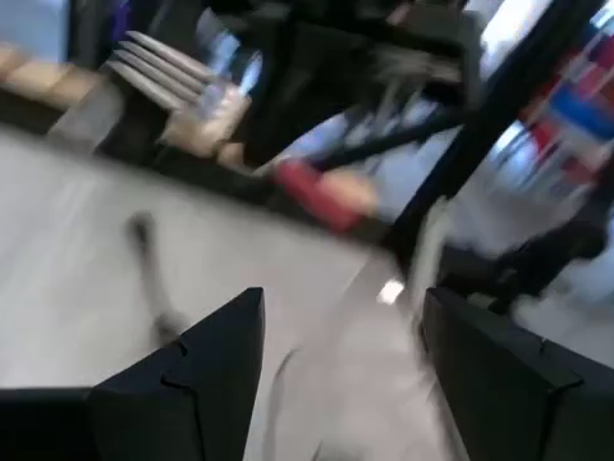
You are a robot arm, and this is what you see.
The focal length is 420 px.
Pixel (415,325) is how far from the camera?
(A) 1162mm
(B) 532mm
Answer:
B
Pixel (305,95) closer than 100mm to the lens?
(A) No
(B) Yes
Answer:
A
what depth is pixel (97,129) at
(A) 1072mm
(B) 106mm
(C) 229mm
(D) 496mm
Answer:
D
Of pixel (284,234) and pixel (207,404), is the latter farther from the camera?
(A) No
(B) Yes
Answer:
A
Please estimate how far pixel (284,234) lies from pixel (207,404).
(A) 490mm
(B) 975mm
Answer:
A
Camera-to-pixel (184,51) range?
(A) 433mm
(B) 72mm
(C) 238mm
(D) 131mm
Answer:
A
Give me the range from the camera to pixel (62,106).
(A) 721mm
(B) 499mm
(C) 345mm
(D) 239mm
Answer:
B
